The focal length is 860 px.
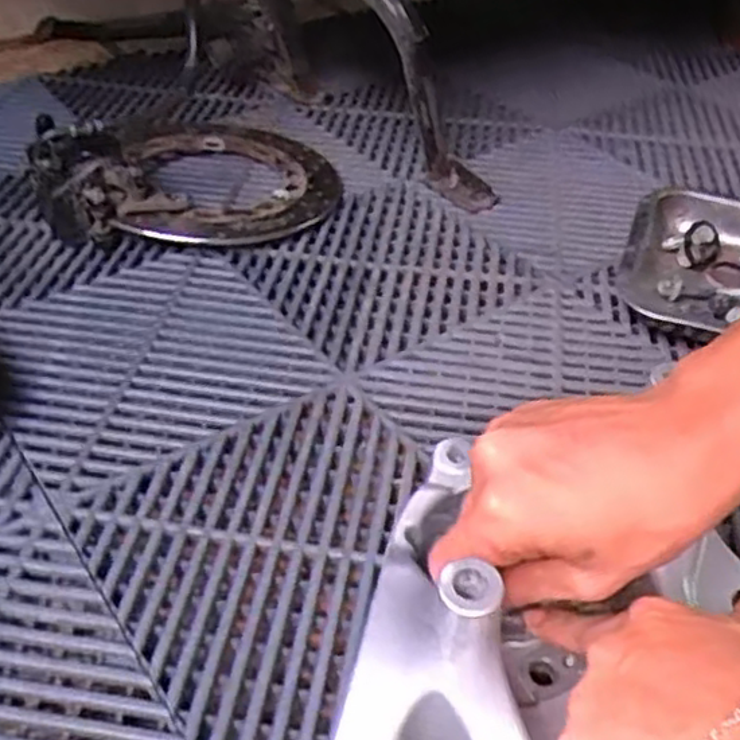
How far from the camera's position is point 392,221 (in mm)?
744

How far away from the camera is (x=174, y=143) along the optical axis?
0.80 meters

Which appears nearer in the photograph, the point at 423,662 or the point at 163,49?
the point at 423,662

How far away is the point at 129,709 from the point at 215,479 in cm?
14.7

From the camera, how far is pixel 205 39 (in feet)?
2.91

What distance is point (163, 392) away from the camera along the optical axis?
1.829 ft

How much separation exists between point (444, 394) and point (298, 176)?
0.30 metres

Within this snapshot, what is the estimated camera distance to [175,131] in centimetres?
80.2

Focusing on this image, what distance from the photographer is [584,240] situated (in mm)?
719

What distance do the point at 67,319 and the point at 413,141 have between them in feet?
1.34

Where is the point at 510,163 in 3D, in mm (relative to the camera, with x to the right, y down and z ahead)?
(135, -198, 821)

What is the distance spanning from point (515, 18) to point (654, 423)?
3.233 ft

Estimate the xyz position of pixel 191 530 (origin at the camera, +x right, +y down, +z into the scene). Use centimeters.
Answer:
(-9.8, 8.8, 47.2)

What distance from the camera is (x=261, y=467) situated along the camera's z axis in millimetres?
522

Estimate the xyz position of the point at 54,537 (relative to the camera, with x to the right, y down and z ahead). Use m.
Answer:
(-0.170, 0.090, 0.465)

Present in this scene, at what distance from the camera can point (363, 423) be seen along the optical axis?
549 millimetres

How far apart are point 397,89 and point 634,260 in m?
0.43

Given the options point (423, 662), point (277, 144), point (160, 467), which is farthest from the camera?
point (277, 144)

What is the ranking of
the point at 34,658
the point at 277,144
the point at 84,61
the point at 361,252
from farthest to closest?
1. the point at 84,61
2. the point at 277,144
3. the point at 361,252
4. the point at 34,658

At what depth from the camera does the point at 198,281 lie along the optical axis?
658 mm

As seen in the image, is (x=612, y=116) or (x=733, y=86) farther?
(x=733, y=86)

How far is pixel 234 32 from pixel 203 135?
0.15 metres

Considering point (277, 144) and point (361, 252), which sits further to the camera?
point (277, 144)
